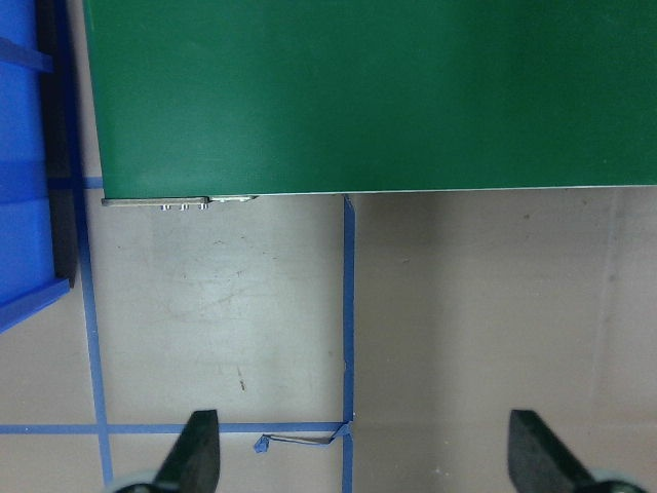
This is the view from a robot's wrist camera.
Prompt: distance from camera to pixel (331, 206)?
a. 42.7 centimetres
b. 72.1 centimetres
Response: a

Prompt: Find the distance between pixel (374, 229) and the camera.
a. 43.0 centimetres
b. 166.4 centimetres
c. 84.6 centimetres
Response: a

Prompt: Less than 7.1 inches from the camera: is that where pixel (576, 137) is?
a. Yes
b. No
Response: b

